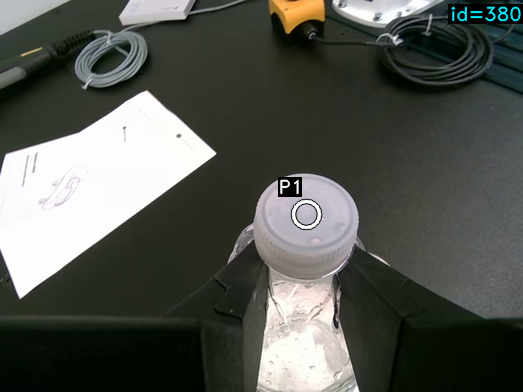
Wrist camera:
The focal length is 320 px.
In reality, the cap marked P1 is three centimetres wide.
